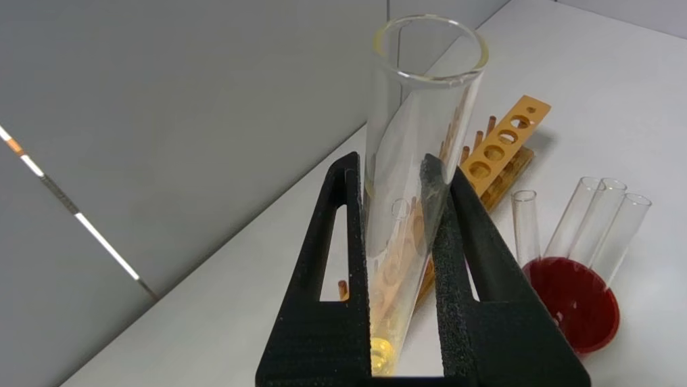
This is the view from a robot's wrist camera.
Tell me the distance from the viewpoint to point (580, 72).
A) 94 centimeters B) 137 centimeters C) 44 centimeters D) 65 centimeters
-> D
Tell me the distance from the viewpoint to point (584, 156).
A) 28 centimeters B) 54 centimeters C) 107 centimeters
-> B
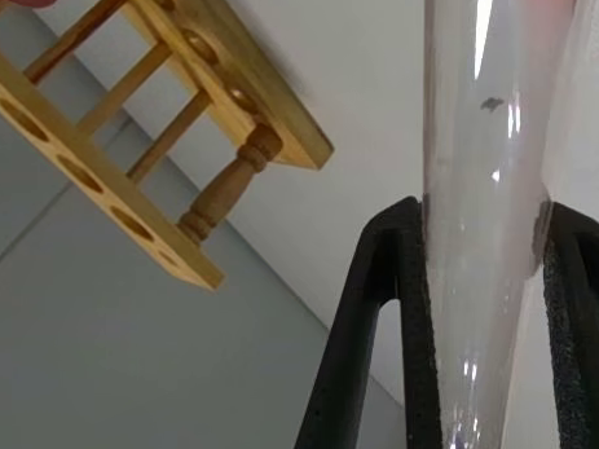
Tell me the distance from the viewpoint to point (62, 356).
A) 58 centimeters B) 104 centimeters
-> A
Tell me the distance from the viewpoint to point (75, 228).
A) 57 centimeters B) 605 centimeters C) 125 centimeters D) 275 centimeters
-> A
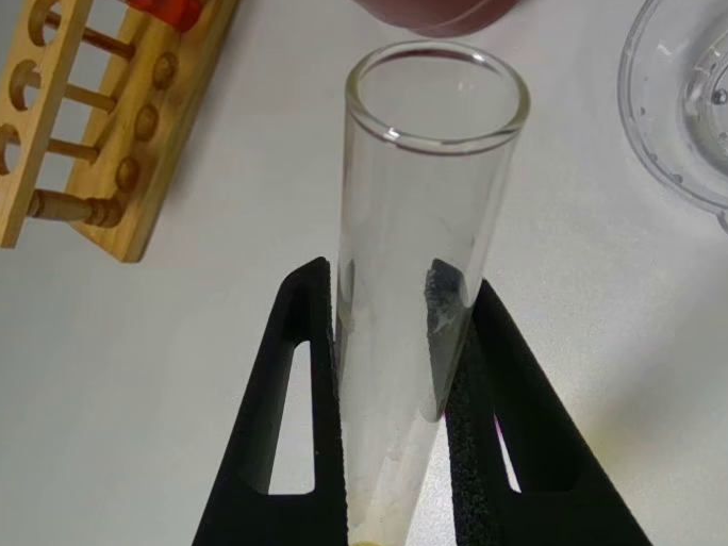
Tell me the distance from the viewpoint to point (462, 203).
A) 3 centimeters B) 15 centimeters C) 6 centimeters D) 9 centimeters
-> D
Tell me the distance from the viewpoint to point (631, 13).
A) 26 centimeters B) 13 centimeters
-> A
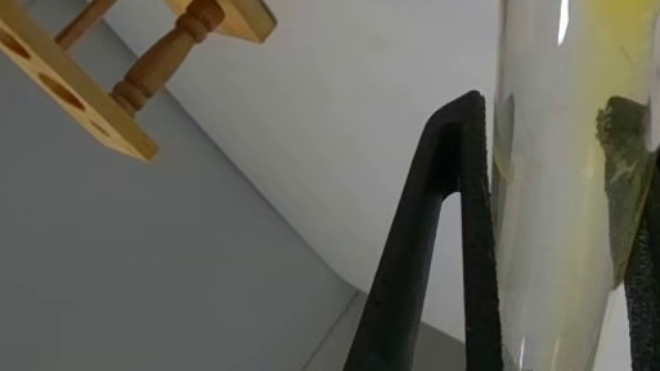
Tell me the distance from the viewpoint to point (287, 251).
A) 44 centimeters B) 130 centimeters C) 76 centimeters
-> C
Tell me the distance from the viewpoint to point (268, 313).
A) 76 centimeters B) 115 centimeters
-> A
